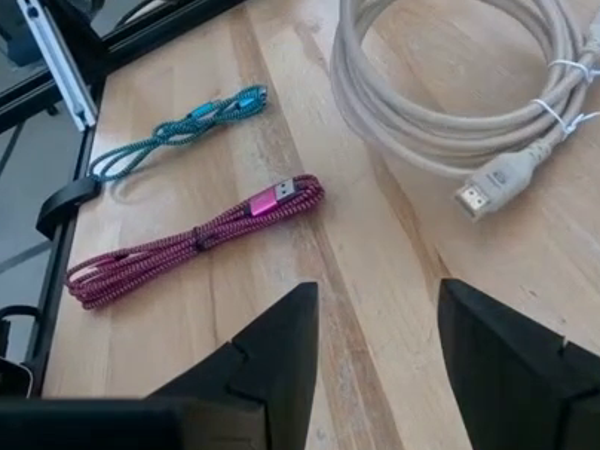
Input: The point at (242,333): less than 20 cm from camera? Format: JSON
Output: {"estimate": true}
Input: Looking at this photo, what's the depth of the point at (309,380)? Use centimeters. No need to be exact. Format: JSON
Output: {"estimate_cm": 9}
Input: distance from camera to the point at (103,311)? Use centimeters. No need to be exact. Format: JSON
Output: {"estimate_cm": 30}
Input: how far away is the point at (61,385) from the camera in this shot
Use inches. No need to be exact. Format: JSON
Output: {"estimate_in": 11}
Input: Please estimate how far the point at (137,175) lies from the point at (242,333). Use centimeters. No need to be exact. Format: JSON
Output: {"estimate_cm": 34}
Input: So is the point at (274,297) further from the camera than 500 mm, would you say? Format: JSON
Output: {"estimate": false}
